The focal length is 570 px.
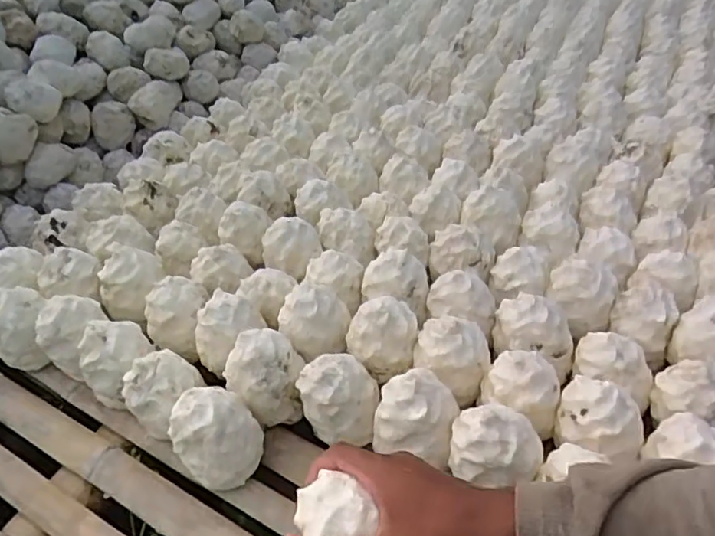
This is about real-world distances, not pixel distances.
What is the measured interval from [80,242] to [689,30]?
1.427 meters

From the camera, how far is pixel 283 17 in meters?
1.322

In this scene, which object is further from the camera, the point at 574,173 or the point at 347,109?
the point at 347,109

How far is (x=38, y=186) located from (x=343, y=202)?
1.726 feet

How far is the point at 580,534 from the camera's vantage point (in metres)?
0.359

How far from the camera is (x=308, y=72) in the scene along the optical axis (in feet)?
3.975

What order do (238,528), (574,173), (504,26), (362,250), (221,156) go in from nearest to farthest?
1. (238,528)
2. (362,250)
3. (574,173)
4. (221,156)
5. (504,26)

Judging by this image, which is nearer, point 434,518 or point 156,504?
point 434,518

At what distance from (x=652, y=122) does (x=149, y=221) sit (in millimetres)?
892

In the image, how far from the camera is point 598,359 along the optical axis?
645 mm

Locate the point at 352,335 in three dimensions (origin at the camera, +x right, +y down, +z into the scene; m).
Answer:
(-0.006, 0.078, 0.677)

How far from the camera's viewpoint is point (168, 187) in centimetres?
90.7

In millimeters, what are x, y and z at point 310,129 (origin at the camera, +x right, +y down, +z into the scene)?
(-87, -260, 1044)

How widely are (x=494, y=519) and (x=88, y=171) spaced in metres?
0.910

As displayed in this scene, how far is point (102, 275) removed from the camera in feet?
2.512

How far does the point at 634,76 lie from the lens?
115.0 centimetres

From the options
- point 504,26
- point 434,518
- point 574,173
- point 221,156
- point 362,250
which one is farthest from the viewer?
point 504,26

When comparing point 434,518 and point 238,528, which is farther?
point 238,528

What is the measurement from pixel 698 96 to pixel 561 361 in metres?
0.699

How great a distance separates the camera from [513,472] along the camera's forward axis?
0.553m

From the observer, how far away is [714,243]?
2.487 feet

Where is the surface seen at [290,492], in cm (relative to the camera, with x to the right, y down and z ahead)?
(-7.4, 24.8, 64.5)

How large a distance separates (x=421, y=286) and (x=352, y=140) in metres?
0.413
